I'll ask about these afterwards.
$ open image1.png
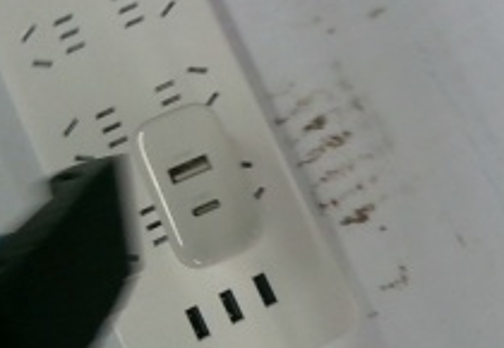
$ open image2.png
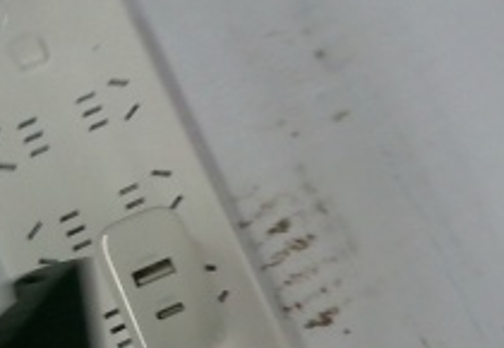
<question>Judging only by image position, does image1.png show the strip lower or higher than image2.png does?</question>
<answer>higher</answer>
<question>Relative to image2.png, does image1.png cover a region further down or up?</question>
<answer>down</answer>
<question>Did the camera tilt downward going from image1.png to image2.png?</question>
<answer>no</answer>
